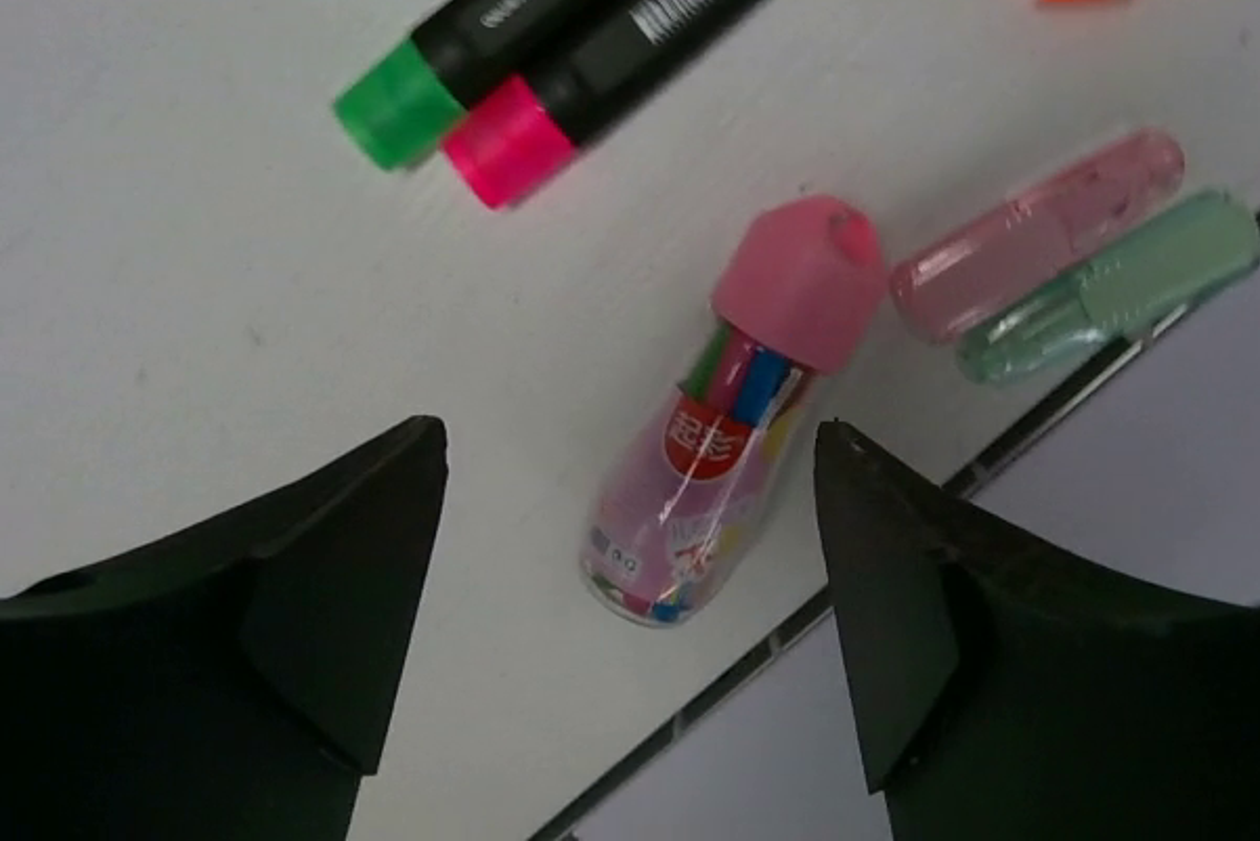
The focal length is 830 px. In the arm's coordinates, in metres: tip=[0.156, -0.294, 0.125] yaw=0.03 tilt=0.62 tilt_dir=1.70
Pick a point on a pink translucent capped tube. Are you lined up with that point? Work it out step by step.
Pink translucent capped tube: at (734, 412)
Where the gripper would land if it went straight down: (665, 300)
Error right in the image ≈ 0.022 m
Error up in the image ≈ -0.022 m
Image right, in the arm's axes = (cos(yaw), sin(yaw)) = (cos(0.03), sin(0.03)) = (1.000, 0.030)
Image up, in the arm's axes = (-sin(yaw), cos(yaw)) = (-0.030, 1.000)
Move = error right * image right + error up * image up = 0.022 * (1.000, 0.030) + (-0.022) * (-0.030, 1.000) = (0.023, -0.021) m
Target = tip + move = (0.156, -0.294) + (0.023, -0.021) = (0.179, -0.315) m
Length of the move = sqrt(0.023^2 + (-0.021)^2) = 0.031 m
Lined up (within 0.02 m)? 0.031 >= 0.02, so no
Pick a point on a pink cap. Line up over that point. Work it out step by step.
Pink cap: at (510, 143)
Where the gripper would land if it went straight down: (665, 300)
Error right in the image ≈ -0.044 m
Error up in the image ≈ 0.048 m
Image right, in the arm's axes = (cos(yaw), sin(yaw)) = (cos(0.03), sin(0.03)) = (1.000, 0.030)
Image up, in the arm's axes = (-sin(yaw), cos(yaw)) = (-0.030, 1.000)
Move = error right * image right + error up * image up = -0.044 * (1.000, 0.030) + 0.048 * (-0.030, 1.000) = (-0.045, 0.047) m
Target = tip + move = (0.156, -0.294) + (-0.045, 0.047) = (0.111, -0.247) m
Length of the move = sqrt((-0.045)^2 + 0.047^2) = 0.065 m
Lined up before moving (within 0.02 m)? 0.065 >= 0.02, so no
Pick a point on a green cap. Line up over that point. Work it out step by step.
Green cap: at (401, 105)
Where the gripper would land if it went straight down: (665, 300)
Error right in the image ≈ -0.075 m
Error up in the image ≈ 0.059 m
Image right, in the arm's axes = (cos(yaw), sin(yaw)) = (cos(0.03), sin(0.03)) = (1.000, 0.030)
Image up, in the arm's axes = (-sin(yaw), cos(yaw)) = (-0.030, 1.000)
Move = error right * image right + error up * image up = -0.075 * (1.000, 0.030) + 0.059 * (-0.030, 1.000) = (-0.077, 0.057) m
Target = tip + move = (0.156, -0.294) + (-0.077, 0.057) = (0.079, -0.237) m
Length of the move = sqrt((-0.077)^2 + 0.057^2) = 0.096 m
Lined up before moving (within 0.02 m)? 0.096 >= 0.02, so no
